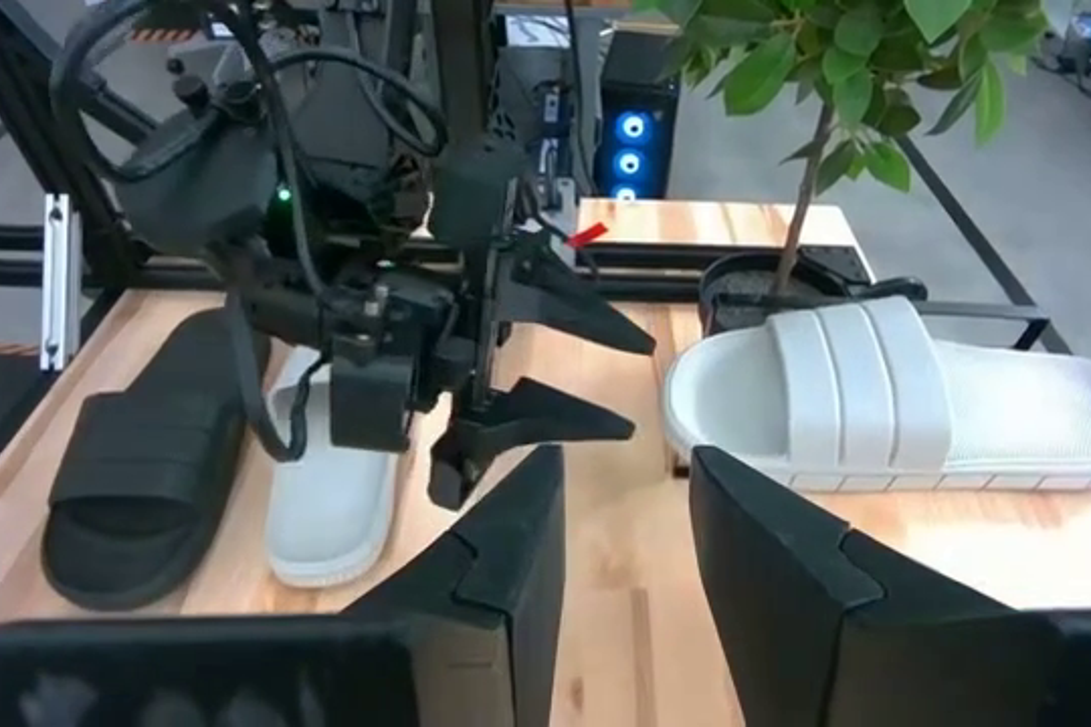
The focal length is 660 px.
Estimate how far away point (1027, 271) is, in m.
2.191
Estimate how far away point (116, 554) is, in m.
0.426
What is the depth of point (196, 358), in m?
0.536
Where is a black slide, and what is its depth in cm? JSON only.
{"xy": [150, 457], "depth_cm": 44.4}
